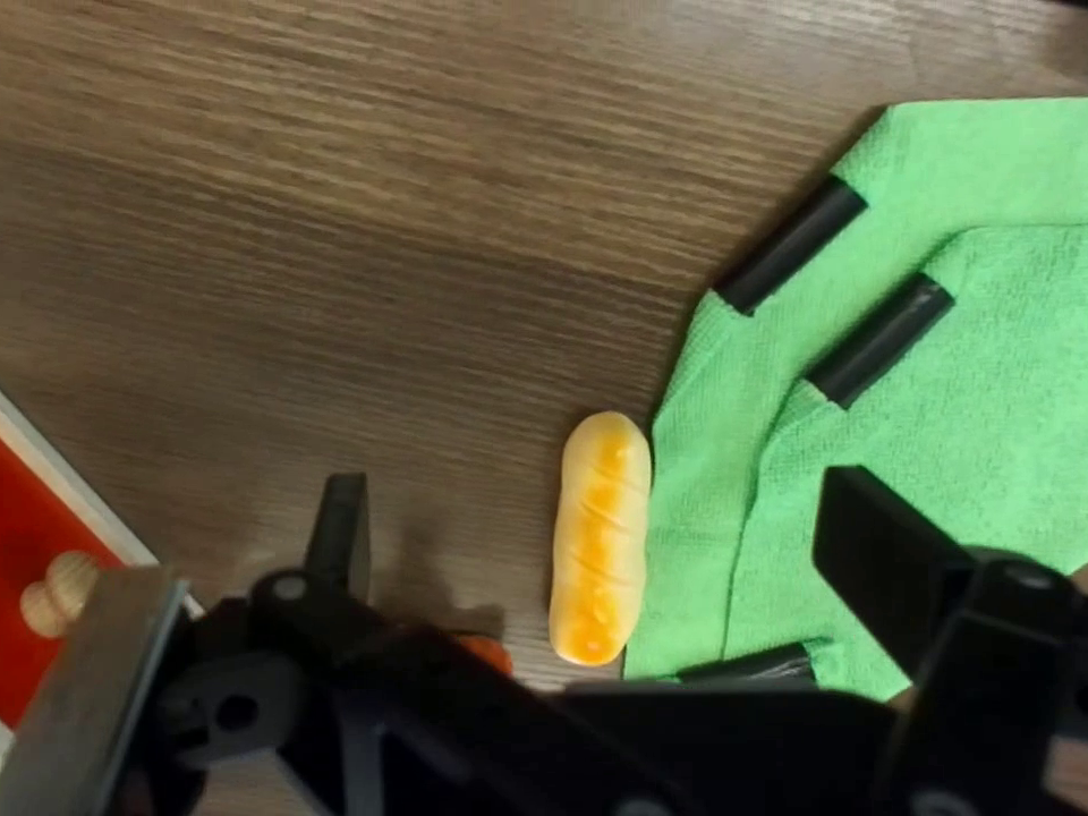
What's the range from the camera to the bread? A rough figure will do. 29 cm
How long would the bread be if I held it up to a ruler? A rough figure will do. 10 cm
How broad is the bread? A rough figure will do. 3 cm
